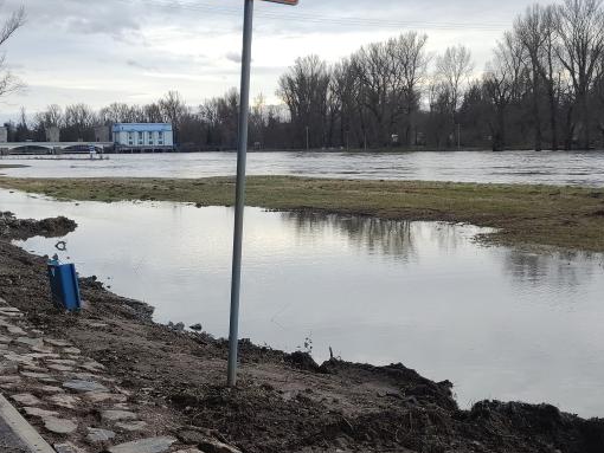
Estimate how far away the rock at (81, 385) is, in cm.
623.2
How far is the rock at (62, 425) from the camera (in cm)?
518.4
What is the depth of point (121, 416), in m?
5.512
